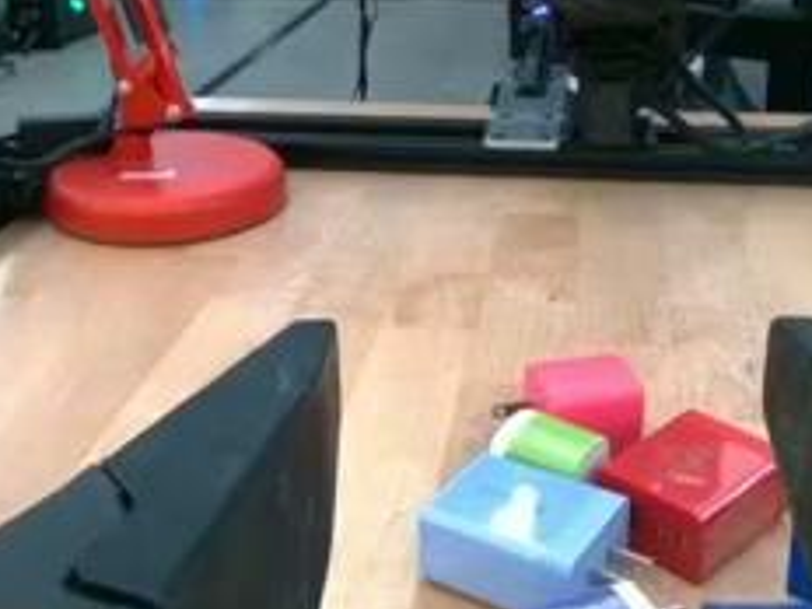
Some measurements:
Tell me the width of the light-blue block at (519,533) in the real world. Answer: It measures about 6.2 centimeters.
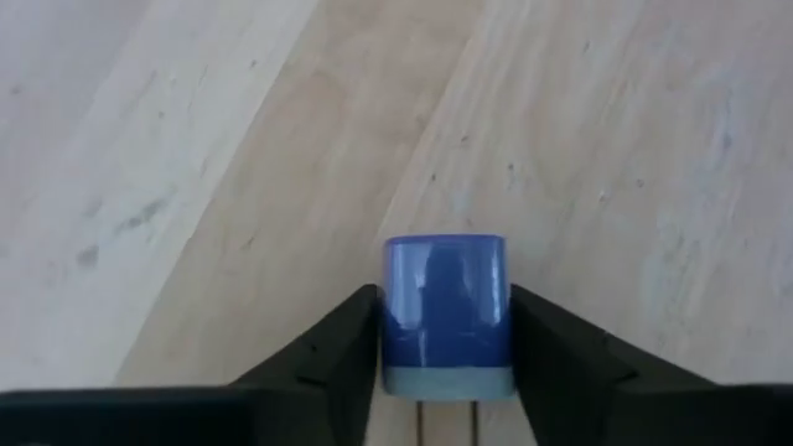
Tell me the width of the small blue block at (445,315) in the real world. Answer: It measures about 2.9 centimeters.
